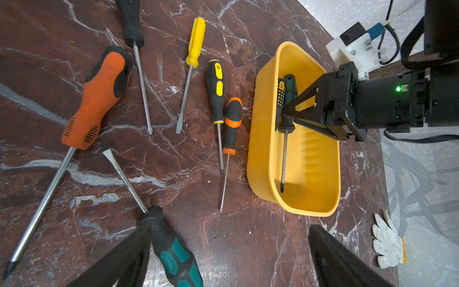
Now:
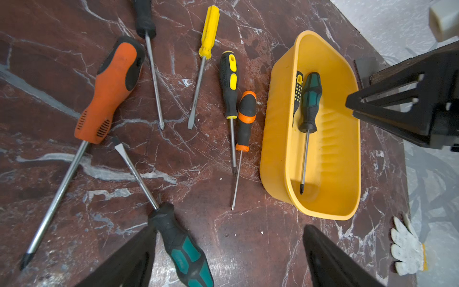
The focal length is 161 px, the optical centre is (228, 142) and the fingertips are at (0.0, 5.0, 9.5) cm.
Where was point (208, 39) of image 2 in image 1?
[195, 48]
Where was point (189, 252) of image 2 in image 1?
[178, 254]
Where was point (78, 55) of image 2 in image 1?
[65, 64]
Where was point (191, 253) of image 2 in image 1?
[180, 254]
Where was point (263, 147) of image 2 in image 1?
[249, 150]
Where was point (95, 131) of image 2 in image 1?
[83, 137]
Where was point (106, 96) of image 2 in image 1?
[94, 103]
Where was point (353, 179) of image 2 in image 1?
[334, 177]
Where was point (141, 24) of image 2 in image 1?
[129, 34]
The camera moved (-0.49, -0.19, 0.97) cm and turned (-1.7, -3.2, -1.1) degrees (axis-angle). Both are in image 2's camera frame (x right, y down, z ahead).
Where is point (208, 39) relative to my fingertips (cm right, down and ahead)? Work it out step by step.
Match in image 1: (195, 48)
Lens distortion: small
Without the rotation = (195, 48) rotated by (1.7, 3.2, 1.1) degrees = (206, 42)
Disparity in y = 42 − 39 = 3 px, too small to triangulate
Depth ≈ 20.9 cm
Right of the camera ≈ -2.5 cm
Down from the camera ≈ -12.6 cm
Offset = (right, down, depth) − fingertips = (-2.5, -12.6, 20.9) − (0.0, 5.0, 9.5) = (-2.5, -17.6, 11.4) cm
Between the fingers? no
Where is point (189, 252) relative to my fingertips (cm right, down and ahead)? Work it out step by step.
Match in image 1: (178, 254)
Lens distortion: small
Without the rotation = (178, 254) rotated by (1.7, 3.2, 1.1) degrees = (187, 245)
Disparity in y = 245 − 252 = -7 px, too small to triangulate
Depth ≈ 15.6 cm
Right of the camera ≈ -3.8 cm
Down from the camera ≈ 10.0 cm
Offset = (right, down, depth) − fingertips = (-3.8, 10.0, 15.6) − (0.0, 5.0, 9.5) = (-3.8, 5.0, 6.1) cm
Between the fingers? no
